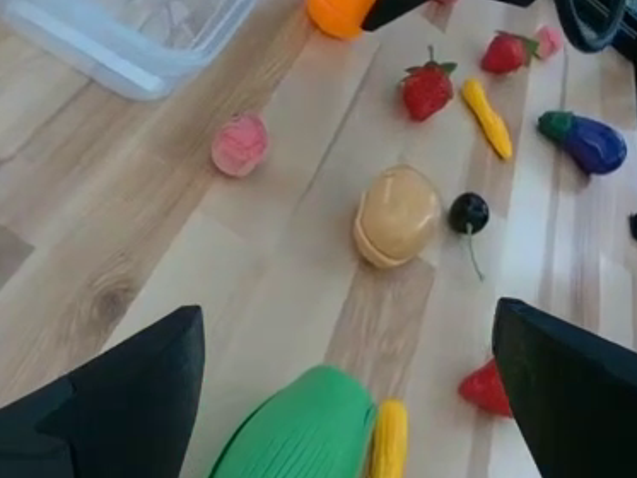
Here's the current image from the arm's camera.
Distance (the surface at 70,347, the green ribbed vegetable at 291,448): 92mm
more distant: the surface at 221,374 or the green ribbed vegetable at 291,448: the surface at 221,374
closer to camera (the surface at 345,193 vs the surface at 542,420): the surface at 542,420
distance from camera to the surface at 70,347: 207mm
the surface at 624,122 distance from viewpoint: 553mm
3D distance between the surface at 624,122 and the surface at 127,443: 599mm
